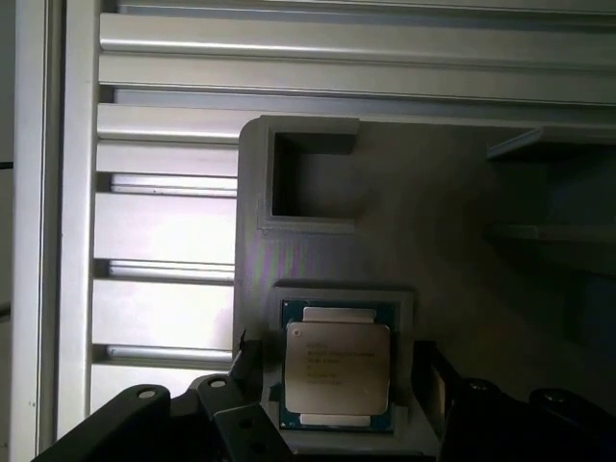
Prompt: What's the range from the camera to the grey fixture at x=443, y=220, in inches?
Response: 6.5 inches, roughly.

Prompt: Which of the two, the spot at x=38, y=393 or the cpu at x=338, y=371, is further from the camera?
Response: The farther one is the spot at x=38, y=393.

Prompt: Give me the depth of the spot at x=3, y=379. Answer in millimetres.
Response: Looks like 187 millimetres.

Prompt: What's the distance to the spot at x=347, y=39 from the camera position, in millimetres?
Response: About 169 millimetres.

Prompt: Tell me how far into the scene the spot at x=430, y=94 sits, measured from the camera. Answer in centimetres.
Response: That's 17.0 centimetres.

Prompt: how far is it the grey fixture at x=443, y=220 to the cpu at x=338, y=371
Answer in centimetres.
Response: About 7.7 centimetres, straight-line.

